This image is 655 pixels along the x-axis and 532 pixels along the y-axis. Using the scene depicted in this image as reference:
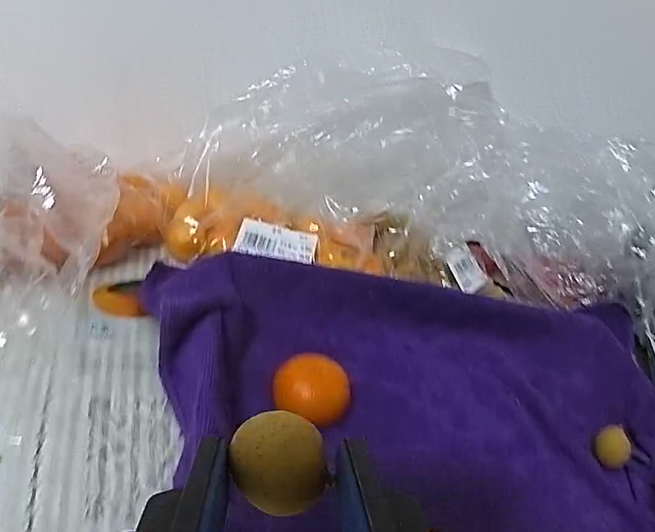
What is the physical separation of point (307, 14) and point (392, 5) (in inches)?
3.06

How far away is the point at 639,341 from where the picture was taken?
428mm

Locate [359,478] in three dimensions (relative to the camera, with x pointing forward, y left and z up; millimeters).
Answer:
(98, -7, -44)

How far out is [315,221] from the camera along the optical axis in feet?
1.27

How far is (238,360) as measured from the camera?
0.28 metres

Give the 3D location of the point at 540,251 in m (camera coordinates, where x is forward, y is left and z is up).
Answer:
(0.440, -0.198, 0.017)

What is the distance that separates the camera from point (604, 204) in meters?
0.40

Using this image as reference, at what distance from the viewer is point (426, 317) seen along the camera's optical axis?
1.173 ft

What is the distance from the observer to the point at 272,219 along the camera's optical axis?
0.38 metres

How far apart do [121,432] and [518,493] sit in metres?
0.22

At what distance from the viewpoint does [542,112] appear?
50.5 cm

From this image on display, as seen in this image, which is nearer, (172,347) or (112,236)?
(172,347)

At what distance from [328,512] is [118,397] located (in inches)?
4.84

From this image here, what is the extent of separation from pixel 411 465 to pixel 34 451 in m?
0.19

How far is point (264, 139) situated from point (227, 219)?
7.2 cm

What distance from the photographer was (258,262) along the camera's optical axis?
0.32 m

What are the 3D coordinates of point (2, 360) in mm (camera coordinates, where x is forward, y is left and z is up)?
(233, 179, -49)

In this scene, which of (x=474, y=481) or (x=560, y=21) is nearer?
(x=474, y=481)

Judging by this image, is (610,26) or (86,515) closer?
(86,515)

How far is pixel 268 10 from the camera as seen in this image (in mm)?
384

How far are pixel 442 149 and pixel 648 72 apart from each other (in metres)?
0.35

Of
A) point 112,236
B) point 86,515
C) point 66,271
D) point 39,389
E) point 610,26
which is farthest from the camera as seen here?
point 610,26

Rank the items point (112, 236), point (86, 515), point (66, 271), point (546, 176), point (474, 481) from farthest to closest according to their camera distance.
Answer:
point (546, 176)
point (112, 236)
point (66, 271)
point (474, 481)
point (86, 515)
